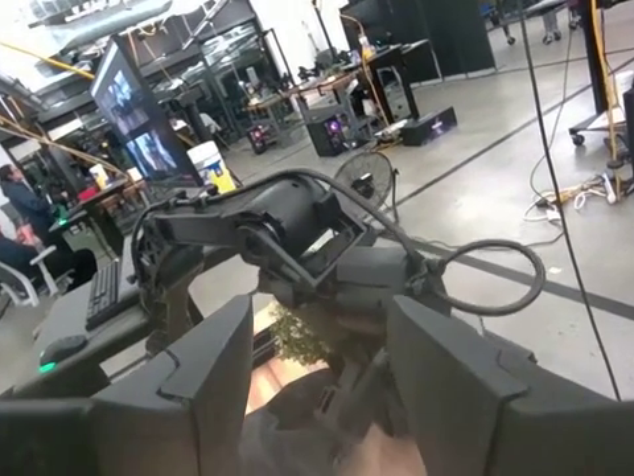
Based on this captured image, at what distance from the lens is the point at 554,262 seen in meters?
2.132

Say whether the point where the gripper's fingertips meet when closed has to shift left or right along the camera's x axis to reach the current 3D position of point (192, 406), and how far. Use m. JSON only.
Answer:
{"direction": "left", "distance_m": 0.019}

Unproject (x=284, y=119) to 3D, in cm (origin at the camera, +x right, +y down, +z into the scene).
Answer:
(-46.8, -167.7, 606.0)

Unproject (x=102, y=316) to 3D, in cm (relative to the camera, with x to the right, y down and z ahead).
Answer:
(-57.9, 21.2, 110.7)

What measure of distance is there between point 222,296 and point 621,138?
2.583 meters

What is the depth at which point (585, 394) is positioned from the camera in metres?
0.063

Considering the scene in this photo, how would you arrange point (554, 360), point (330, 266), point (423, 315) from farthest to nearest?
point (554, 360), point (330, 266), point (423, 315)

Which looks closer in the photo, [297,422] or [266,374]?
[297,422]

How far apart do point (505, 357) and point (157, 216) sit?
431 mm

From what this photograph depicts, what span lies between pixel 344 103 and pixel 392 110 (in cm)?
60.1

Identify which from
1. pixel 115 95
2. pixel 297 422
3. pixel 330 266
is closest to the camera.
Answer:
pixel 330 266

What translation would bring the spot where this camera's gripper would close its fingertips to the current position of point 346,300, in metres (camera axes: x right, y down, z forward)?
(0.019, 0.026, 0.205)

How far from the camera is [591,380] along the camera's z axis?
151.6 centimetres

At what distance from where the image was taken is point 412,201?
11.142 feet

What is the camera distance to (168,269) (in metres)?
0.508

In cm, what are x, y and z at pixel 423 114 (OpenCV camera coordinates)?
(123.2, -144.3, 510.4)

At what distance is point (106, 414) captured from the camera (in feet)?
0.111

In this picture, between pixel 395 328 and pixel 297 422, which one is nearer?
pixel 395 328

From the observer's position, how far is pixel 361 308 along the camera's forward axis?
311 millimetres

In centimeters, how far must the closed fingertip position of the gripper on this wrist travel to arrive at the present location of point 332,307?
22.4

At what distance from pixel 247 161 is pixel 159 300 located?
5.615 metres

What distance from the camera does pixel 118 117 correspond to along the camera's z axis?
1.194 m

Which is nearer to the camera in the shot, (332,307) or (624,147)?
(332,307)

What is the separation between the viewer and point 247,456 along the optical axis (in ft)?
1.833

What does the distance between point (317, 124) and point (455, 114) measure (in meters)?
1.530

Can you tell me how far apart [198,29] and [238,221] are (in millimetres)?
5972

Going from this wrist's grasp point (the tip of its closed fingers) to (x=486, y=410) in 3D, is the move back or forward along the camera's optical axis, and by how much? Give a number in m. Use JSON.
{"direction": "back", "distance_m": 0.043}
